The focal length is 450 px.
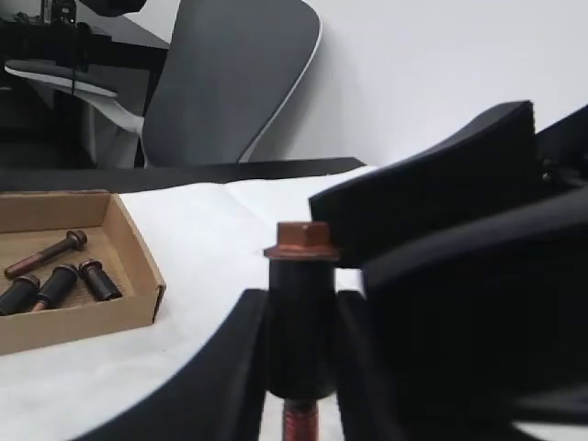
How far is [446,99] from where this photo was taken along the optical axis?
78.8cm

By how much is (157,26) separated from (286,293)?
1.51 meters

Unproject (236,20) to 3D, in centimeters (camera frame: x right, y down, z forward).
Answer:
(-13.4, -41.5, 105.0)

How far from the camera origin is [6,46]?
3.548 ft

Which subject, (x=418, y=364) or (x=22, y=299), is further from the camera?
(x=22, y=299)

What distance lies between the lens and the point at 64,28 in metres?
1.13

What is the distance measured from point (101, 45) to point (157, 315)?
105.9cm

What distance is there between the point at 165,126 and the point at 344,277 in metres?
0.80

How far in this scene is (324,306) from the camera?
10.9cm

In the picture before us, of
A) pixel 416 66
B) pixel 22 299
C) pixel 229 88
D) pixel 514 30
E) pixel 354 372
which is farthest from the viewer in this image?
pixel 229 88

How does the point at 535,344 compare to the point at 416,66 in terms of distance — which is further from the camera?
the point at 416,66

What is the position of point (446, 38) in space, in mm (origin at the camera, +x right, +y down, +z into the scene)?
(257, -275, 772)

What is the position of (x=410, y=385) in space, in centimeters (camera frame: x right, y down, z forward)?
(1.8, 2.9, 7.3)

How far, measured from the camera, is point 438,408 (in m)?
0.07

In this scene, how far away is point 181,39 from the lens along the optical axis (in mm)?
1160

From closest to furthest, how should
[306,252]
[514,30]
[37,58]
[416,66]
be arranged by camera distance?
[306,252] → [514,30] → [416,66] → [37,58]

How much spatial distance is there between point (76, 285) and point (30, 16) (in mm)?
1041

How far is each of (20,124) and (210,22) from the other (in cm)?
138.5

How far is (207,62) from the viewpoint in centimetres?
108.1

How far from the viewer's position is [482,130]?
125 mm

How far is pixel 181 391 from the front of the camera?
7.1cm

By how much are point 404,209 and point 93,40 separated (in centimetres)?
129.0

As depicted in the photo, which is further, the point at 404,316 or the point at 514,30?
the point at 514,30
